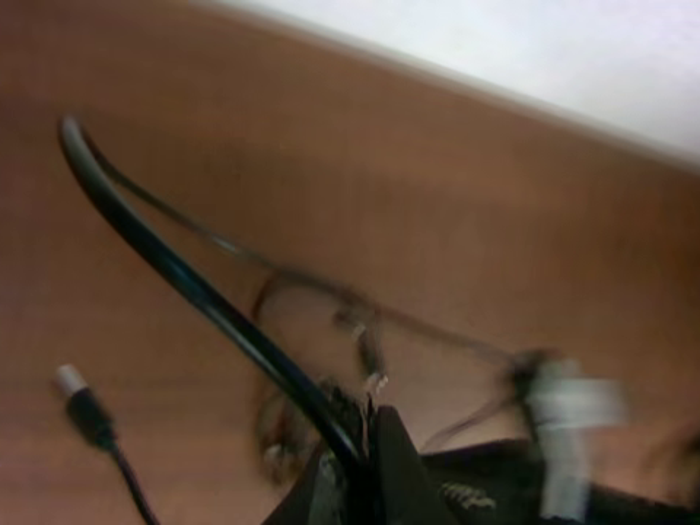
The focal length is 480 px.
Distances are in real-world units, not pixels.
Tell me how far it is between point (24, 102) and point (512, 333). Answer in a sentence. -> The distance from point (24, 102) to point (512, 333) is 22.0 in.
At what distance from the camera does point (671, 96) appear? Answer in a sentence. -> The distance between the lens and point (671, 96) is 23.0 in.
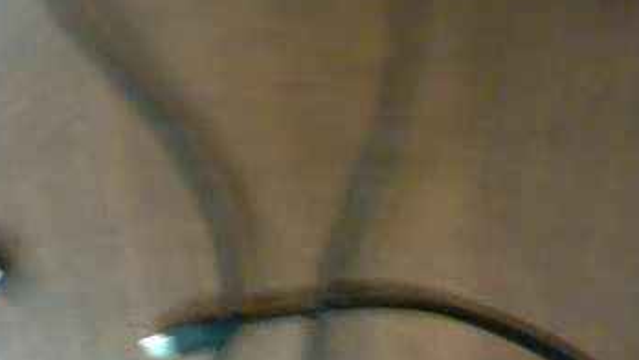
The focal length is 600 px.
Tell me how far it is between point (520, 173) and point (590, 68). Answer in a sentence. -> The distance from point (520, 173) to point (590, 68) is 1.3 in.
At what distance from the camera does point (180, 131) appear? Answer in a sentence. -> The distance between the lens and point (180, 131) is 6.7 in.
